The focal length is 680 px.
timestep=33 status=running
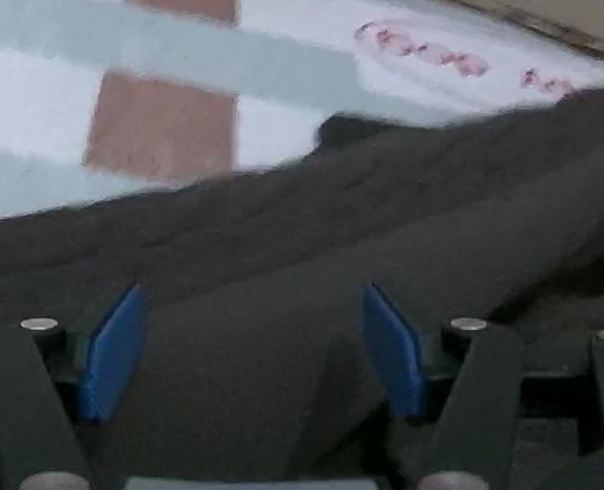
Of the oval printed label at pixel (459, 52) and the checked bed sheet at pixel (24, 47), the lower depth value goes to the checked bed sheet.
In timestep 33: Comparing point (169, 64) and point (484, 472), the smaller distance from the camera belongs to point (484, 472).
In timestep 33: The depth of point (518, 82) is 0.442 meters.
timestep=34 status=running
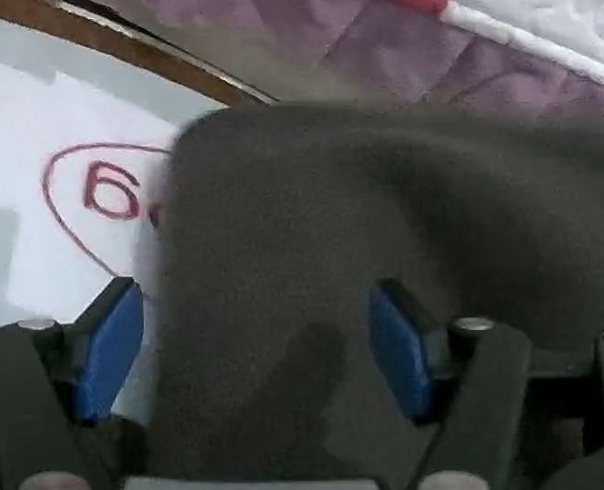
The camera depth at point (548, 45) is 0.316 meters.
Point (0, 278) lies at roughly 0.197 meters from the camera.
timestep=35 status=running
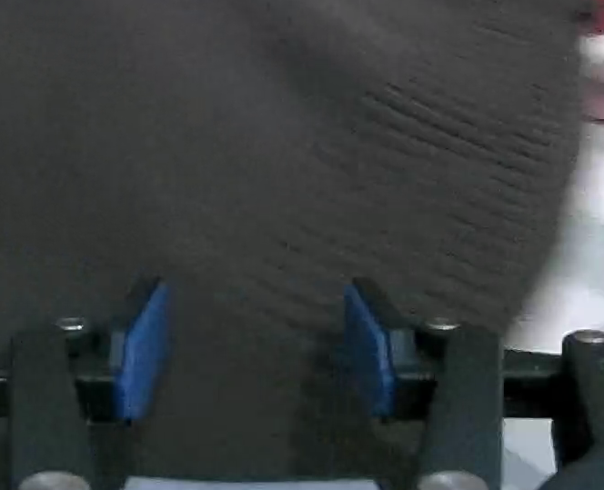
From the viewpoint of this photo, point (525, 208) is 0.216 meters away.
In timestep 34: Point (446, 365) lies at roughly 0.105 meters from the camera.
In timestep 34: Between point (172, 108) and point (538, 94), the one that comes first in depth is point (172, 108).
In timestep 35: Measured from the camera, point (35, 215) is 0.180 meters away.
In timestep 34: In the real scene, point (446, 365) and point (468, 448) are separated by 0.033 meters, point to point.
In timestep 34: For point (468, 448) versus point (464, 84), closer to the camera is point (468, 448).
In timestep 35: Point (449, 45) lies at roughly 0.253 meters from the camera.
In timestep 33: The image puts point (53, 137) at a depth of 0.280 meters.
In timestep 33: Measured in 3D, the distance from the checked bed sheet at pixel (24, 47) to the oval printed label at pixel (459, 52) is 0.279 meters.
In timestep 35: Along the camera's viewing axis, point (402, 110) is 0.226 meters out.
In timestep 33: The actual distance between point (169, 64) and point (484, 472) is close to 0.305 meters.
